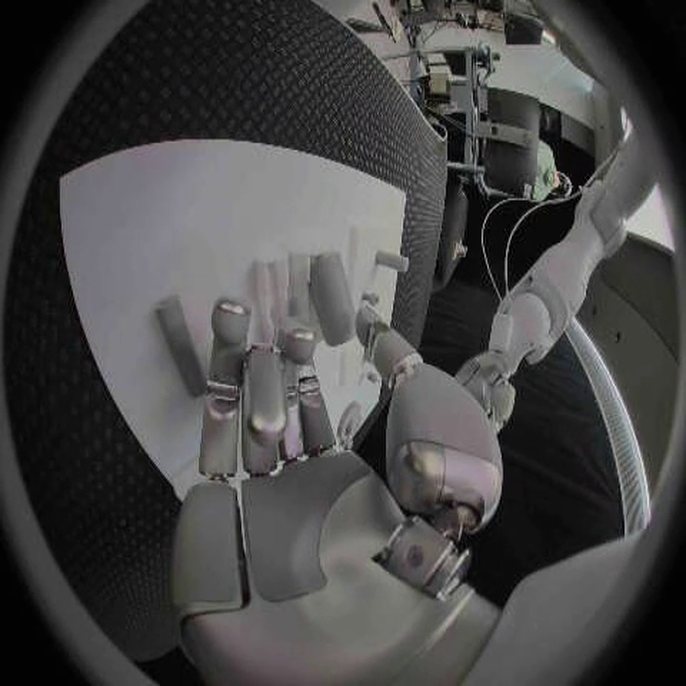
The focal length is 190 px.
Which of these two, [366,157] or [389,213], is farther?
[389,213]

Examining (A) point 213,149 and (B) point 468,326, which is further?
(B) point 468,326

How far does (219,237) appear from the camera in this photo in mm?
101

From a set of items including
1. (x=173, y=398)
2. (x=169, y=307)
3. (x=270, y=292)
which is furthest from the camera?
(x=270, y=292)

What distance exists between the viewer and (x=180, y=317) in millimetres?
84

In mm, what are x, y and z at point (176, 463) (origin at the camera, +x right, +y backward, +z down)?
(-127, -108, 77)

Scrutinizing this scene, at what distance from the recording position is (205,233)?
0.09 meters

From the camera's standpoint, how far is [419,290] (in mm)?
510

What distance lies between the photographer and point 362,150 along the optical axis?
0.584ft

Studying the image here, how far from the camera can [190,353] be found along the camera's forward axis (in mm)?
93

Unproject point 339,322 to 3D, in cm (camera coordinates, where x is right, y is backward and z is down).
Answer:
(0.1, -16.0, -1.3)

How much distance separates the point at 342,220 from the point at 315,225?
0.123 ft

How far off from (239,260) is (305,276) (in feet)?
0.21

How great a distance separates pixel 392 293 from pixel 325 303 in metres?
0.22

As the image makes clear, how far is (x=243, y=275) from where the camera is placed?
0.12 metres

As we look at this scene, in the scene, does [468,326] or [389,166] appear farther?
[468,326]

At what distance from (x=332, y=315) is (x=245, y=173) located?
0.11 m

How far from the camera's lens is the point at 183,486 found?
115 mm

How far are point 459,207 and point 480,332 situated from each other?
860 millimetres

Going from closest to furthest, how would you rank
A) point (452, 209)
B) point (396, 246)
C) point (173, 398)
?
point (173, 398)
point (396, 246)
point (452, 209)

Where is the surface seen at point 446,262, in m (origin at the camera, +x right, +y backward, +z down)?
(0.840, -1.303, -0.491)

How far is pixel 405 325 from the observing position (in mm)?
478

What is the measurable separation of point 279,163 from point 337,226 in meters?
0.08
